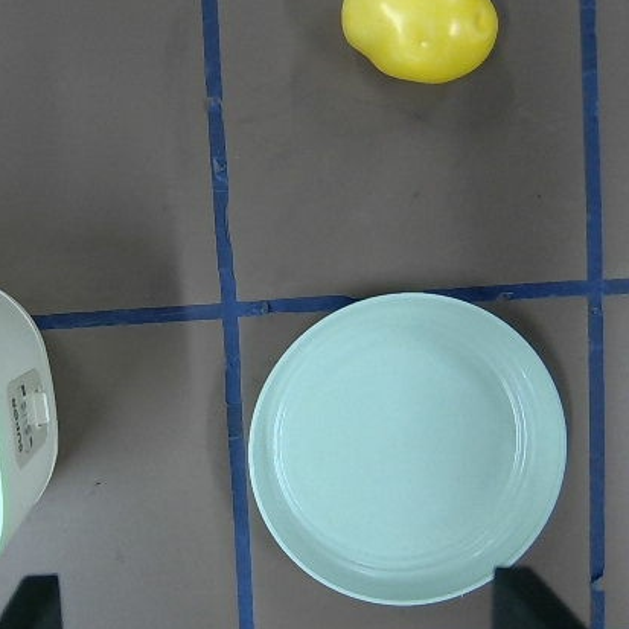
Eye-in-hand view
Gripper needs to go left or right to reach the point located at (32,408)?
Answer: left
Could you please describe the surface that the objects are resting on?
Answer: It is a plain grey surface divided into sections by strips of blue tape.
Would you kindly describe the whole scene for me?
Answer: A pale mint-green round plate sits on a grey surface marked with a grid of blue tape lines. A shiny yellow, rounded object is at the top edge, and part of a white object with a grey label is visible at the left edge. Dark gripper parts show at the bottom corners.
find the forward offset of the point located at (32,408) from the fingertips along the tool axis
Answer: roughly 22.0 centimetres
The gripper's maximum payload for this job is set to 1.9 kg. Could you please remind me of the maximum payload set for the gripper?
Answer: It is 1.9 kg.
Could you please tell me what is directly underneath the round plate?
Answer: The plate is resting on a grey surface, partly covering a strip of blue tape.
